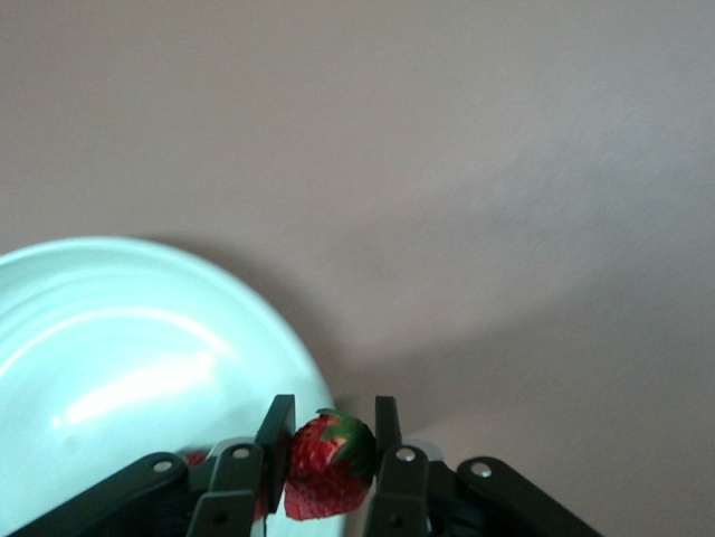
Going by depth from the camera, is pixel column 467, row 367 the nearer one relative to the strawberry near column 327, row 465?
No.
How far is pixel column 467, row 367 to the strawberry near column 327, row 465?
Straight line: 9 centimetres.
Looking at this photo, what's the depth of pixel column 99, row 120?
It's roughly 20 centimetres from the lens.
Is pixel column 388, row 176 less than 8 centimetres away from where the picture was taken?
No.
